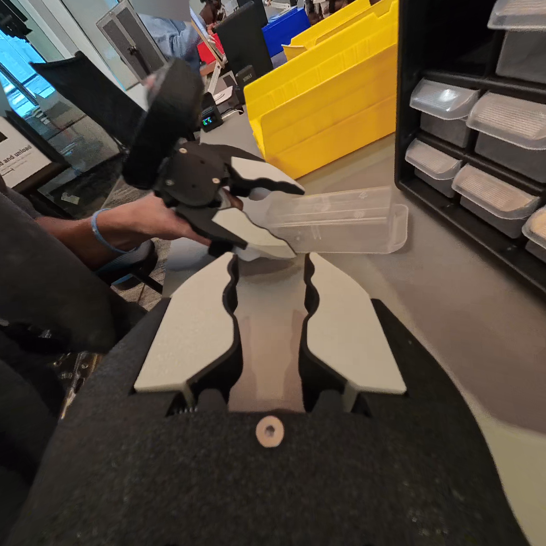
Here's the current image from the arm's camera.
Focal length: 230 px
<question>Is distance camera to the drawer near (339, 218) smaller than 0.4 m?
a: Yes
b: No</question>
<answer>a</answer>
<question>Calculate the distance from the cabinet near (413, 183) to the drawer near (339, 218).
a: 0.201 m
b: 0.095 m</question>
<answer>b</answer>
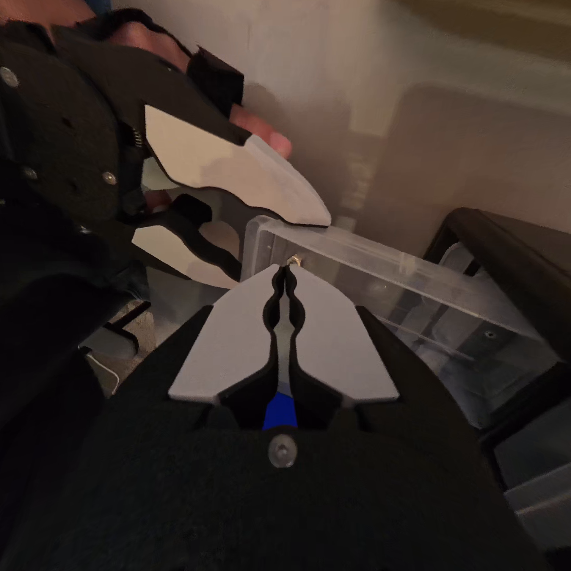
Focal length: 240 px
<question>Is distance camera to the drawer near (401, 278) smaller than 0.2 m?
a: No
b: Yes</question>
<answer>b</answer>
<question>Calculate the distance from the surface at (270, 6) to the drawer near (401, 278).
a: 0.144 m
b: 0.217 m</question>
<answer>b</answer>
